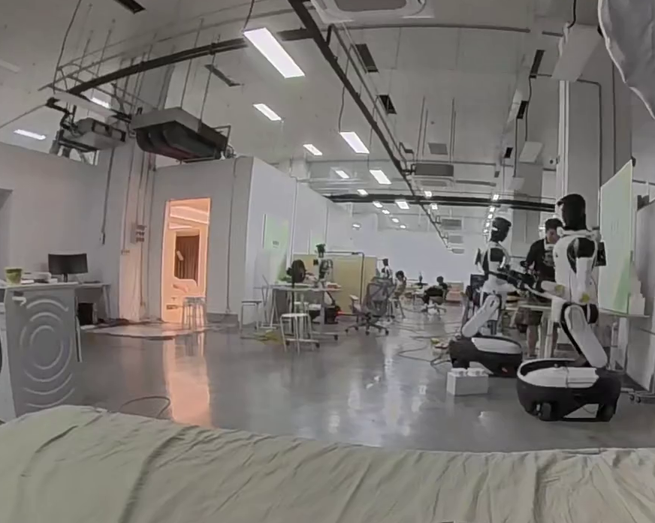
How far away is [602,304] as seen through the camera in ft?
10.858

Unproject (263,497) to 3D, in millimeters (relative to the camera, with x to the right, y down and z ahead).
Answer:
(-139, 414, 698)

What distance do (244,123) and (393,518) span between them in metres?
8.249

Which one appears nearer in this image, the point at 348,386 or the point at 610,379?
the point at 610,379

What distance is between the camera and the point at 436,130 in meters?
7.784

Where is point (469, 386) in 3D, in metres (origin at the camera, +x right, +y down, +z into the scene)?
(1.100, 0.986, 3.125)

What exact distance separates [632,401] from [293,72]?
517.0 cm

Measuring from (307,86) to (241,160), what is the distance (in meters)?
1.694

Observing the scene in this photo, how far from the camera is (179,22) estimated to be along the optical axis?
228.16 inches

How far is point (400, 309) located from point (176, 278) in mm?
4084

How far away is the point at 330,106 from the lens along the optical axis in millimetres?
7727

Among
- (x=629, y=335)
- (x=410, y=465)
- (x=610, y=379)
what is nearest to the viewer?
(x=410, y=465)

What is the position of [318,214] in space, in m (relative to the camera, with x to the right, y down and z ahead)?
(-0.176, -0.859, 7.867)

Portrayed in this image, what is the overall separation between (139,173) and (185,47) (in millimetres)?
2481

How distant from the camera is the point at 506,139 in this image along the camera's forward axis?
7.227 meters

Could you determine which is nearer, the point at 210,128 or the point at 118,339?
the point at 118,339

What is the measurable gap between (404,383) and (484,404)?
0.910 metres

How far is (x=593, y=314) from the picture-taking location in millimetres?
2465

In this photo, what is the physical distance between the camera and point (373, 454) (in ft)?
2.929

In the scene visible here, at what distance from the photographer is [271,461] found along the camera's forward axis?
0.862 metres

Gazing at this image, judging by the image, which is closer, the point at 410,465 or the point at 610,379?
the point at 410,465

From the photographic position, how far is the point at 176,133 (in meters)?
6.908

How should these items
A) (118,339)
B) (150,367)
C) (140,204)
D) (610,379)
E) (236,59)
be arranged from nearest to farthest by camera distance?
(610,379) → (150,367) → (118,339) → (236,59) → (140,204)
